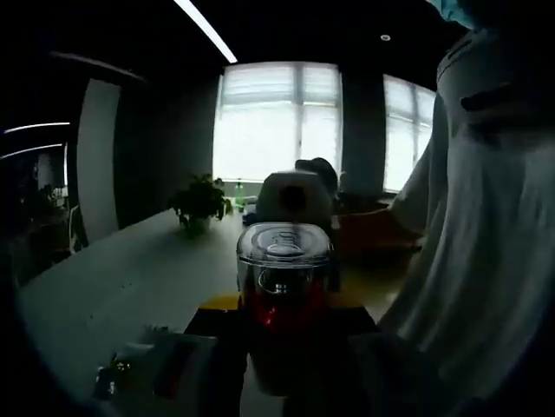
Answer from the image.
1. Which is nearer to us in this shot, pixel <385, 280> or pixel <402, 185>?
A) pixel <402, 185>
B) pixel <385, 280>
B) pixel <385, 280>
2. Depth estimate for pixel <398, 89>, please.
A) 1.3m
B) 1.9m
C) 4.2m
D) 2.8m
B) 1.9m
3. How far is pixel <398, 89> to pixel <402, 185>?
A) 5.8m
B) 1.5m
C) 0.8m
D) 2.9m
B) 1.5m
4. What's the depth of pixel <266, 112> in this frame?
A) 1.1m
B) 2.3m
C) 5.0m
D) 10.8m
B) 2.3m
5. Would you say pixel <245, 133> lies more than 4m from where the camera is?
A) No
B) Yes
A) No
